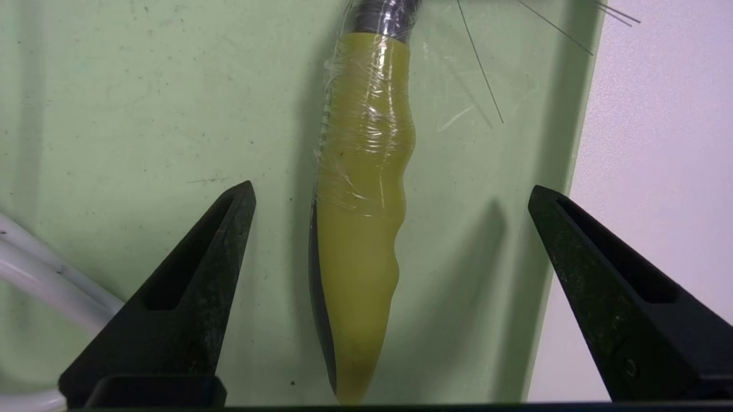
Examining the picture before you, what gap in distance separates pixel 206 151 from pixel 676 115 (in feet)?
0.593

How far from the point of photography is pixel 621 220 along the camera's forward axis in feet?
0.486

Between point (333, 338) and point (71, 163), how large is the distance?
0.101m

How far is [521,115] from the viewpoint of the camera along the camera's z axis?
136mm

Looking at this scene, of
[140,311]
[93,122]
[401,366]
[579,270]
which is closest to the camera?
[140,311]

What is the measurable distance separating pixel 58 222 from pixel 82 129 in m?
0.031

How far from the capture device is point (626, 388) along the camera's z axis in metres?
0.078

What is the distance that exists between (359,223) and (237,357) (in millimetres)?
71

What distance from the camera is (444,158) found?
0.134 meters

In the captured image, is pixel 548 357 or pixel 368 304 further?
pixel 548 357

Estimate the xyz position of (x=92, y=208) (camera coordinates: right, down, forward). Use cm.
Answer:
(-9.0, 0.0, 12.1)

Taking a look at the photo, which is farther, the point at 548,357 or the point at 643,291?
the point at 548,357

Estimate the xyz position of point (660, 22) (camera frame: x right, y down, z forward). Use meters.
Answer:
(0.114, -0.072, 0.142)

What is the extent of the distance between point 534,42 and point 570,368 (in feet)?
0.430

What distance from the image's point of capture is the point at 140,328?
0.222ft

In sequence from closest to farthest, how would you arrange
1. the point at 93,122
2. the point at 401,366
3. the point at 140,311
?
the point at 140,311 < the point at 93,122 < the point at 401,366

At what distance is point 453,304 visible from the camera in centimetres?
14.0

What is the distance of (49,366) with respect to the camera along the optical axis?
0.124m

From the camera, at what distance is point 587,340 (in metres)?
0.093

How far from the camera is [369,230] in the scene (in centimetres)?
10.6

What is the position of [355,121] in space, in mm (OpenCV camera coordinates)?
(-3, -24, 100)

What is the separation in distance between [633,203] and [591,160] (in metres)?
0.026

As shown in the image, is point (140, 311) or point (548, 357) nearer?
point (140, 311)
